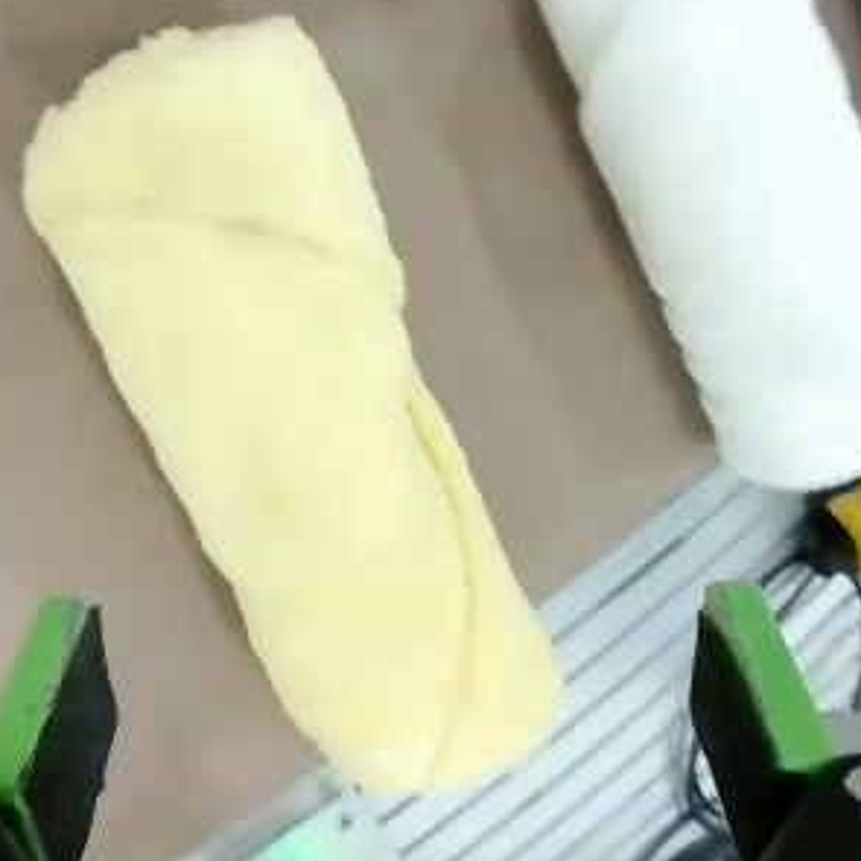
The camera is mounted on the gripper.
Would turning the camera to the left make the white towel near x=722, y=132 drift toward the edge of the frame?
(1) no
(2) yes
2
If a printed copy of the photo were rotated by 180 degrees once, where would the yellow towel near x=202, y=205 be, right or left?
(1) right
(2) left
1
